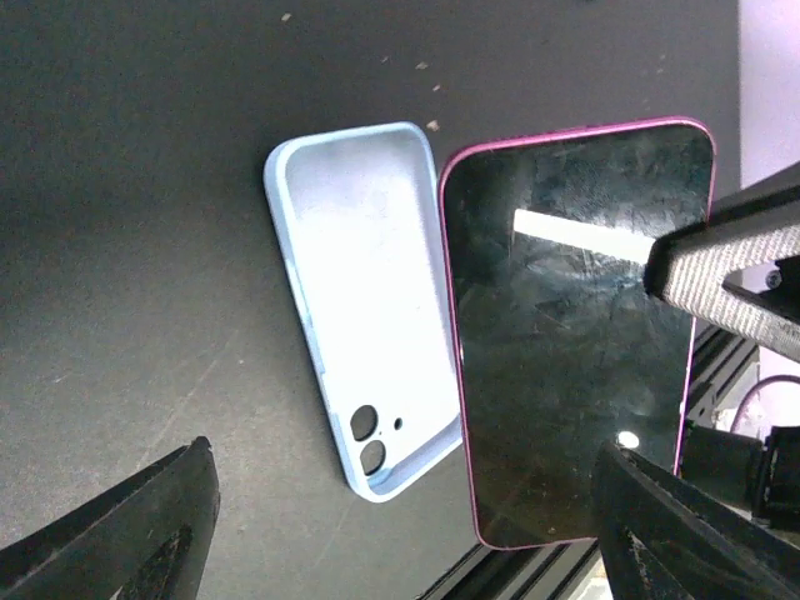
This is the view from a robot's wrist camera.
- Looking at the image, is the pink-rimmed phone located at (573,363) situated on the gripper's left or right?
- Right, no doubt.
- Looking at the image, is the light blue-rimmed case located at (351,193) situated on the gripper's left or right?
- Left, no doubt.
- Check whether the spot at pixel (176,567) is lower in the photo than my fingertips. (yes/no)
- Yes.
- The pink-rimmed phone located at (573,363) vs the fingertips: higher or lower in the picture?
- The pink-rimmed phone located at (573,363) is higher in the picture.
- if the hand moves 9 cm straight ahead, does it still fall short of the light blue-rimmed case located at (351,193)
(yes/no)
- Yes.
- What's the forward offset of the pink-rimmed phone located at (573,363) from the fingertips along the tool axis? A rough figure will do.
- About 5 cm, forward only.
